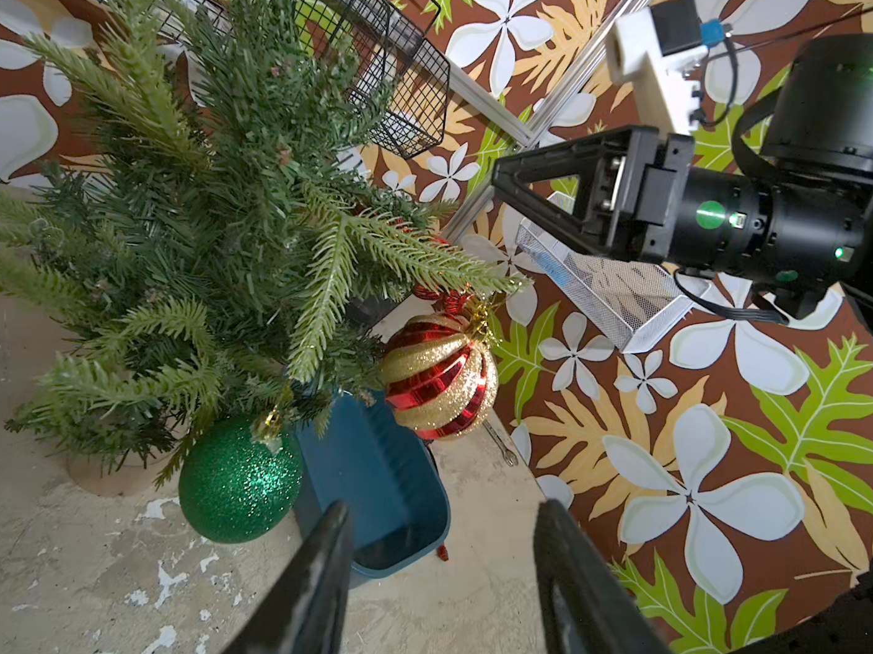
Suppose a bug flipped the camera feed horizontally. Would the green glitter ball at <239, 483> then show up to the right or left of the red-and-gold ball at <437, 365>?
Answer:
Right
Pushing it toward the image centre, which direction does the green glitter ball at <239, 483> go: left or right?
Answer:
Right
